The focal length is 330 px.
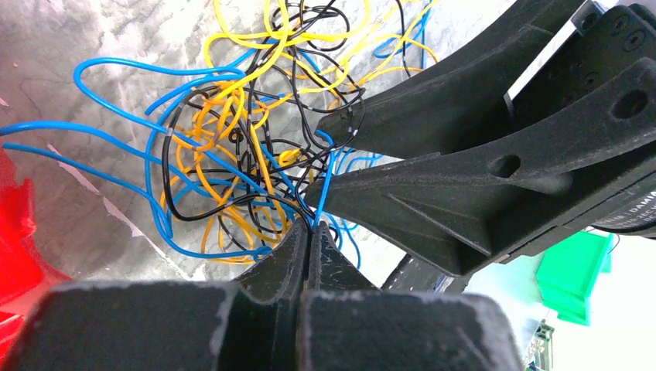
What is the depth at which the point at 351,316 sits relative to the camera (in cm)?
3.2

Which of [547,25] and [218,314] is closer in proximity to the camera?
[218,314]

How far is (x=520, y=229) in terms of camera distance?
125 mm

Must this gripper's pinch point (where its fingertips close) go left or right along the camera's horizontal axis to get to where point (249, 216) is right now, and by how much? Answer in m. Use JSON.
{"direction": "left", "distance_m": 0.034}

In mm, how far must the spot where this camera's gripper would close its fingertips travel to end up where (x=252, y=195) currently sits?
34

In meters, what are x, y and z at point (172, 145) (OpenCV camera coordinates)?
(-0.069, -0.019, 0.149)

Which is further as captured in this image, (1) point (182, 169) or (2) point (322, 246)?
(1) point (182, 169)

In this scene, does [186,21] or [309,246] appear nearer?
[309,246]

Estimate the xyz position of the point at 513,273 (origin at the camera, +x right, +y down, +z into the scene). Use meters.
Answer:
(0.275, 0.128, 0.489)

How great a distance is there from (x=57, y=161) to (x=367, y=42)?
17.9 cm

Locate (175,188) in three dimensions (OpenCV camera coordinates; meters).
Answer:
(-0.070, 0.001, 0.155)

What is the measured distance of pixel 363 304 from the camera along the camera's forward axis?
0.107 ft

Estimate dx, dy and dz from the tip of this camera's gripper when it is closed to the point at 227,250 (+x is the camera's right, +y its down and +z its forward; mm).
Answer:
(-48, 16, 29)

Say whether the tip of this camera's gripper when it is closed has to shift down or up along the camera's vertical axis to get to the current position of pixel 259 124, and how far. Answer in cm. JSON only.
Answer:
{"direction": "up", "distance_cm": 4.9}

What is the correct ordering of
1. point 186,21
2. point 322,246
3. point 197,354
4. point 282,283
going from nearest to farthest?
1. point 197,354
2. point 282,283
3. point 322,246
4. point 186,21

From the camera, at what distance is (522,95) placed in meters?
0.14

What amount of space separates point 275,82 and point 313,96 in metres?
0.03

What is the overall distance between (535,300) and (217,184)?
25.68 inches

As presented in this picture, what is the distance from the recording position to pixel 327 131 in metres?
0.17

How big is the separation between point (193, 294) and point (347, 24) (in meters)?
0.20

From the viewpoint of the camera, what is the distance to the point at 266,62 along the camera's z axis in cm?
16.6

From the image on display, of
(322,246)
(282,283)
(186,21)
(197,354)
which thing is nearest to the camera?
(197,354)

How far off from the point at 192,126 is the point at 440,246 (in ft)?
0.41

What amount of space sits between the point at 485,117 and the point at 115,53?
161 millimetres

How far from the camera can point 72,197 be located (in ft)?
0.43

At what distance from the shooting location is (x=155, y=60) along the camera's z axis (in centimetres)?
14.0

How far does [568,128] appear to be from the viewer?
97mm
